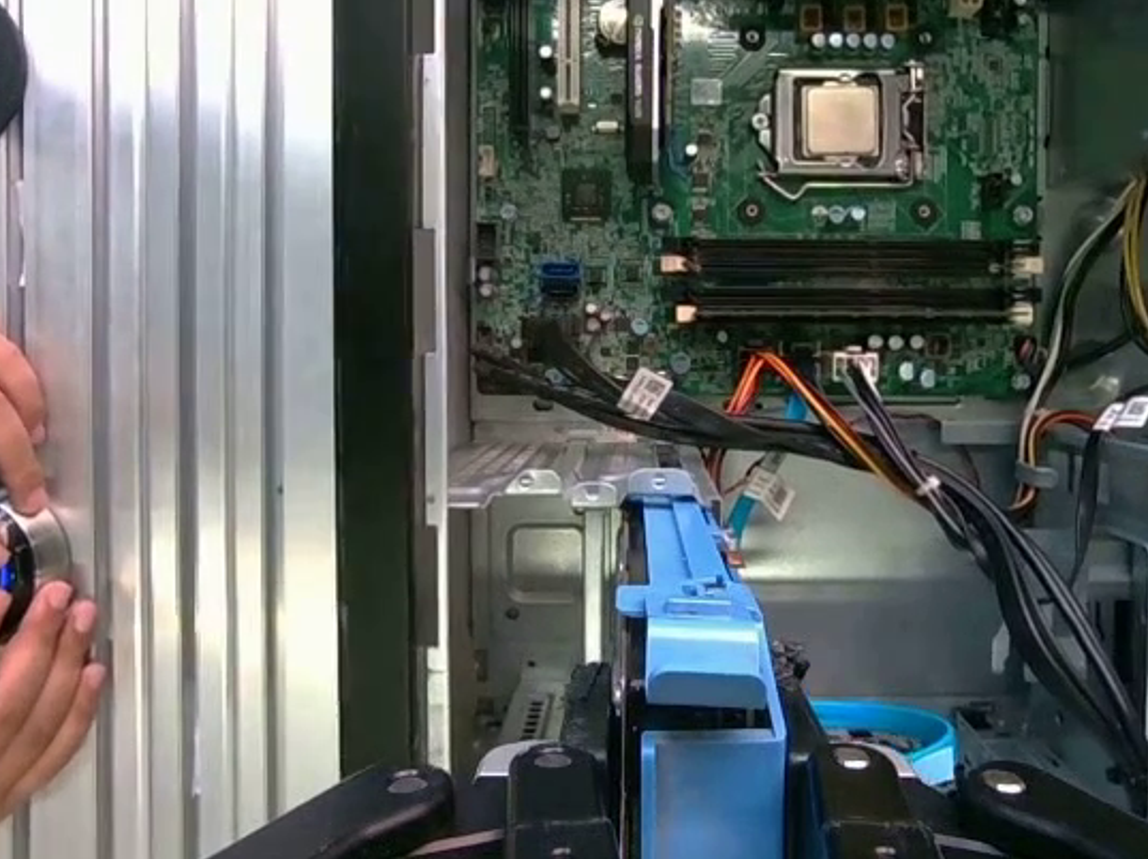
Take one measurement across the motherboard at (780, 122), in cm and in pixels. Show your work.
Physical span ~ 24.4 cm
Endpoints: (475, 122), (1040, 122)
Apparent span = 1040 - 475 = 565 px
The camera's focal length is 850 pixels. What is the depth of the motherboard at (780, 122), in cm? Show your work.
Depth = focal length * physical span / apparent span = 850 * 24.4 / 565 = 36.7 cm
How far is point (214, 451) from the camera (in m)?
0.389
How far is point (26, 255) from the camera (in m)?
0.385
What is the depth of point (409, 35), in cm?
21.0
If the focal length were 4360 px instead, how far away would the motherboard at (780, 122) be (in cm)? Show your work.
Depth = focal length * physical span / apparent span = 4360 * 24.4 / 565 = 188.3 cm
